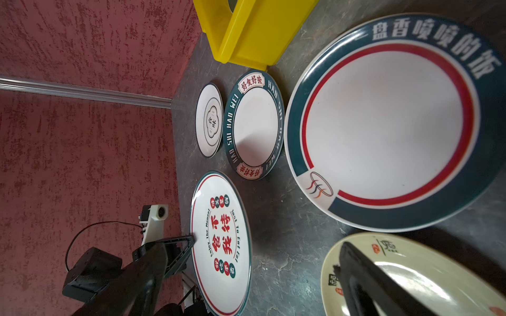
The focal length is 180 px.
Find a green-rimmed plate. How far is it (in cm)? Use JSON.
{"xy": [383, 123], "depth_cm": 16.3}
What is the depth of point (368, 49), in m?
0.168
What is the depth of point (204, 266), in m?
0.320
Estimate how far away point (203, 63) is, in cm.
52.4
